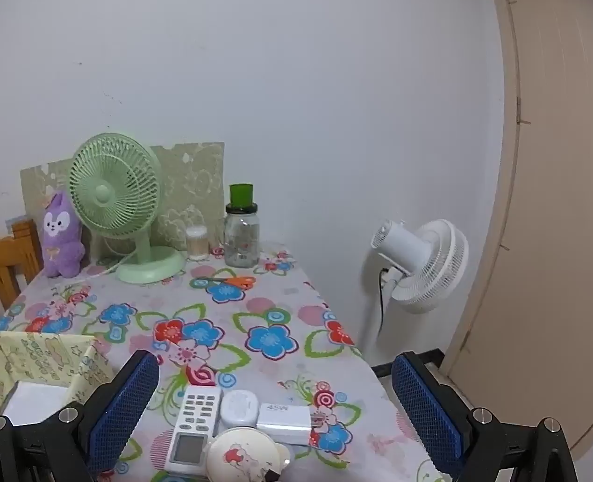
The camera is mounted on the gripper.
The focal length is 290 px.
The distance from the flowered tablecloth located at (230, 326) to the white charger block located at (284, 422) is 22 cm.
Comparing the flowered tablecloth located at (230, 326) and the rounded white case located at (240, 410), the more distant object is the flowered tablecloth.
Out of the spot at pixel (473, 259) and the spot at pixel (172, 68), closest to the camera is the spot at pixel (172, 68).
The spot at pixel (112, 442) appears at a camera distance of 6 cm.
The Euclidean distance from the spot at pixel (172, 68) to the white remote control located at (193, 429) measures 73 cm.
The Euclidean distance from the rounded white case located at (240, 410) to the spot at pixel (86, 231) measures 66 cm.
